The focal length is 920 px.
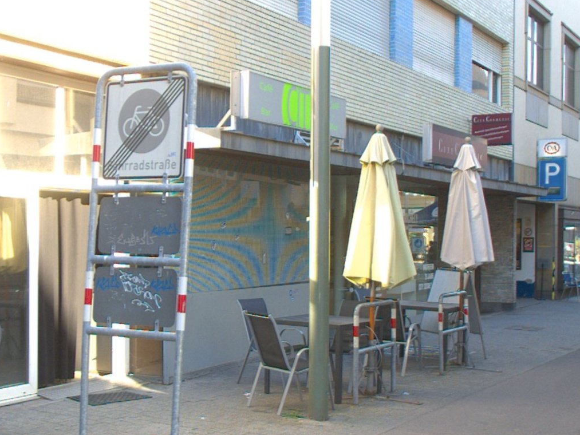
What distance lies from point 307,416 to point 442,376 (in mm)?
3092

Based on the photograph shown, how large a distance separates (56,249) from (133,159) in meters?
4.04

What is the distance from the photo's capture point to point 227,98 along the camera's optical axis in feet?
36.5

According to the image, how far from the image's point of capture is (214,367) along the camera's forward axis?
35.3 ft

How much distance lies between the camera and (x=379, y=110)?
15094mm

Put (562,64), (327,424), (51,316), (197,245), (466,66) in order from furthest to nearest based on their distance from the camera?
(562,64), (466,66), (197,245), (51,316), (327,424)

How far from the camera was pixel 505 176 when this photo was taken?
21.8 meters

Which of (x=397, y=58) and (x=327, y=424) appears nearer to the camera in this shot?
(x=327, y=424)

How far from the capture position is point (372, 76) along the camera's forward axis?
1484cm

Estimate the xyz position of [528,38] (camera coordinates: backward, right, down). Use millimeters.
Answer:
(-23516, 5844, -4187)

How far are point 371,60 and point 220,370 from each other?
19.8 feet

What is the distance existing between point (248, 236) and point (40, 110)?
1608 cm

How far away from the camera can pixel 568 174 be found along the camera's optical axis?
27.6 meters

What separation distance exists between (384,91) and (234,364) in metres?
5.99

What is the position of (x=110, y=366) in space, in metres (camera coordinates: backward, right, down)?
(-10.24, -2.02, 1.59)

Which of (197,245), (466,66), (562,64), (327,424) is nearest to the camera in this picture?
(327,424)

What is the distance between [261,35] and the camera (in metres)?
11.8

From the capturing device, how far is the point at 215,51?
10.8 meters

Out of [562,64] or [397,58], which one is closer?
[397,58]

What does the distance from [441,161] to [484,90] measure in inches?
292

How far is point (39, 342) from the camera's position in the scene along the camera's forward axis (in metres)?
8.79

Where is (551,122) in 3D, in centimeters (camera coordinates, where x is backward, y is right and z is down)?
(-2578, 702, -243)
